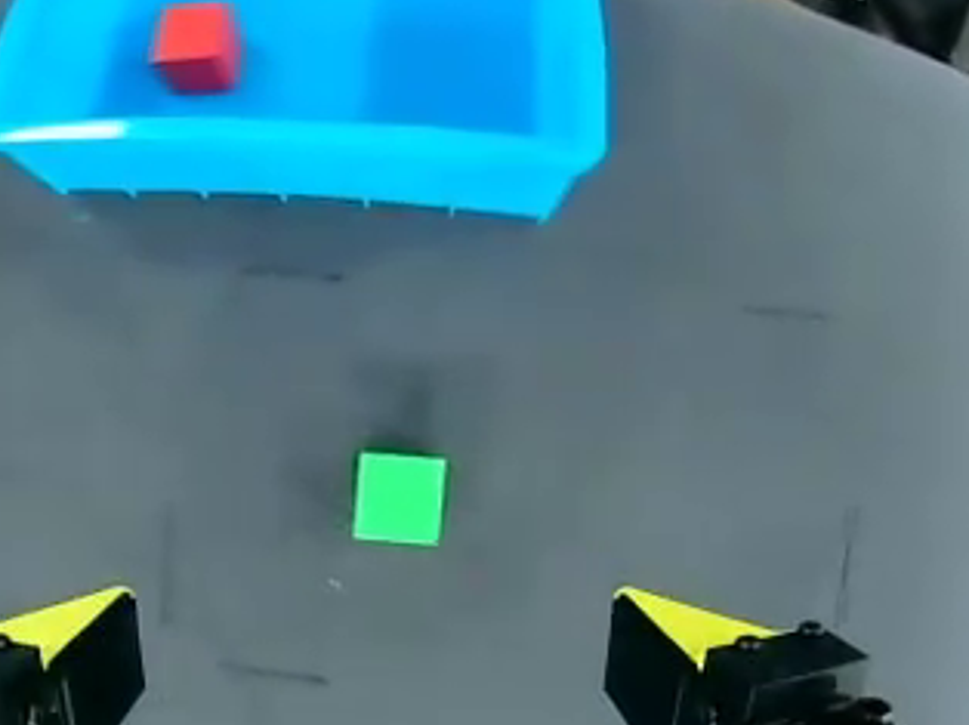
To pick up the green cube near (399, 485), how wide is it across (mm)?
=> 29
Give me the direct distance from the green cube near (399, 485) to the red cube near (195, 50). (in mm)
=> 189
